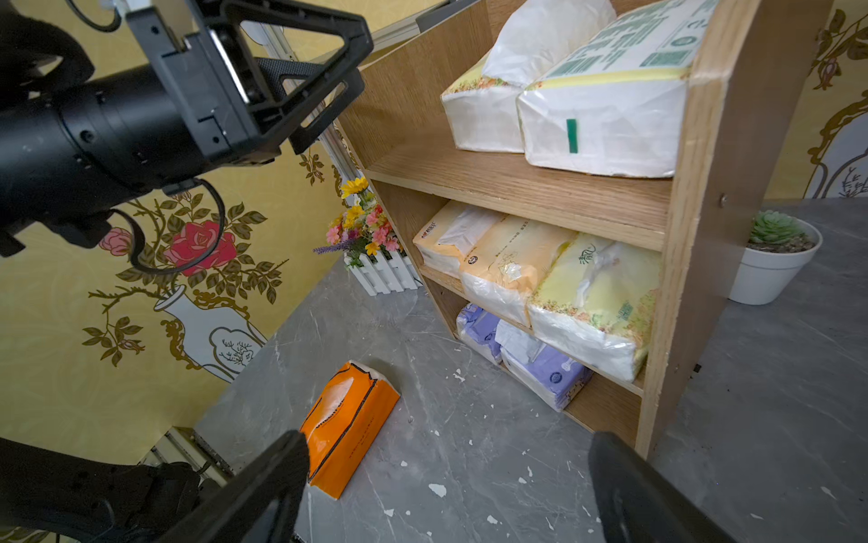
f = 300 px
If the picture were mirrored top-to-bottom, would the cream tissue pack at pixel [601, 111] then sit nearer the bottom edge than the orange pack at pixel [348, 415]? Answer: Yes.
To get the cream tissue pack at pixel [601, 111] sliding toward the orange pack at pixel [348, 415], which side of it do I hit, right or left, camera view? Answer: Right.
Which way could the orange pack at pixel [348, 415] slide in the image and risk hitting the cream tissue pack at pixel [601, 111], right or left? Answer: Right.
